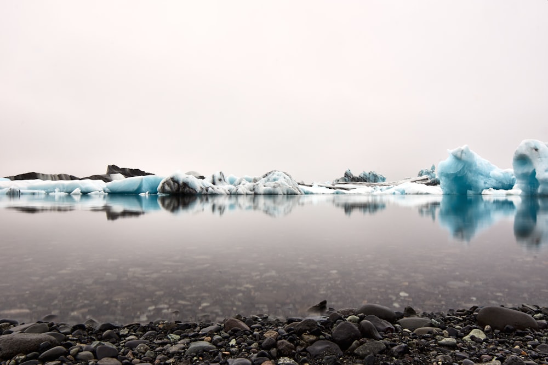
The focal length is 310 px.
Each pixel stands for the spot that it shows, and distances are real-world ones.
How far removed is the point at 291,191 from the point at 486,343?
35.3m

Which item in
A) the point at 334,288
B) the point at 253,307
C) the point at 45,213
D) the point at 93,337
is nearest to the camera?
the point at 93,337

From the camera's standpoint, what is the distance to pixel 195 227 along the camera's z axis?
812cm

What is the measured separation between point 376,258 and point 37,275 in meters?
4.44

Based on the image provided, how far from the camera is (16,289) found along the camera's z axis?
3.20m

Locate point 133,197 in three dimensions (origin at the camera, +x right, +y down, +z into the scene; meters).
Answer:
(-14.28, 1.56, 31.31)

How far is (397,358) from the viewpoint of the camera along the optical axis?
2.04m

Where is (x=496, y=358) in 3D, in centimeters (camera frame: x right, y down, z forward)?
(144, 114, 199)

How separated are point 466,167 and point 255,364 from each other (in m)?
37.0

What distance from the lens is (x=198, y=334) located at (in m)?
2.31

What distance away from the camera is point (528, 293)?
318cm

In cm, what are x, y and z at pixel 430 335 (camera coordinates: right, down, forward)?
(116, 114, 229)

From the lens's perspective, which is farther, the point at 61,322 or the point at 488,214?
the point at 488,214

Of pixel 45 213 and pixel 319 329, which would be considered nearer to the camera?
pixel 319 329

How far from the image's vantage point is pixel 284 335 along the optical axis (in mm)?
2277

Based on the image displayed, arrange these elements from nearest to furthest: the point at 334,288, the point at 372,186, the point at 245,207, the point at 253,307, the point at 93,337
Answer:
the point at 93,337 < the point at 253,307 < the point at 334,288 < the point at 245,207 < the point at 372,186

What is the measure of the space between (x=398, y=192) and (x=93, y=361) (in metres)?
55.1

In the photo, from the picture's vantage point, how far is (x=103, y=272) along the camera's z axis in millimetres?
3824

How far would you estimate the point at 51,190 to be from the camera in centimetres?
4166

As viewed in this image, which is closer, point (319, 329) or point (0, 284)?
point (319, 329)

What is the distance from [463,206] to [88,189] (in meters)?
43.0

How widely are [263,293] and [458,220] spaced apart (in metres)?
9.34

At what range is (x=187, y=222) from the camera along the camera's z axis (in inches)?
371
